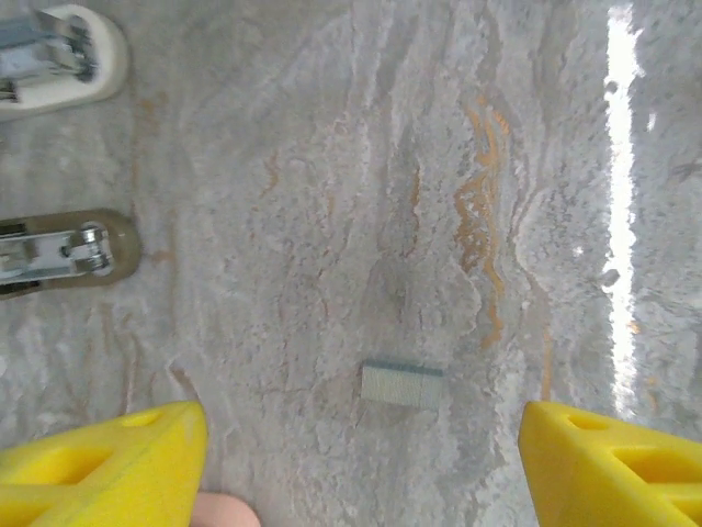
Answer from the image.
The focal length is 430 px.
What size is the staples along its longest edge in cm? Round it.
3 centimeters

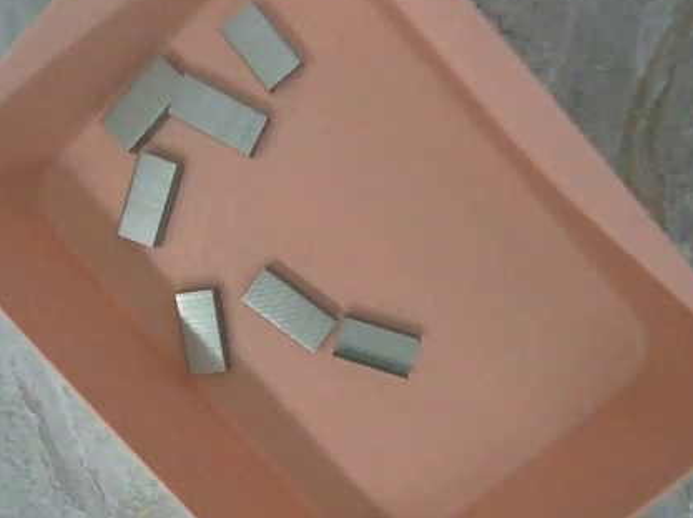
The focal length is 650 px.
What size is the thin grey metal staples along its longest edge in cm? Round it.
3 centimeters

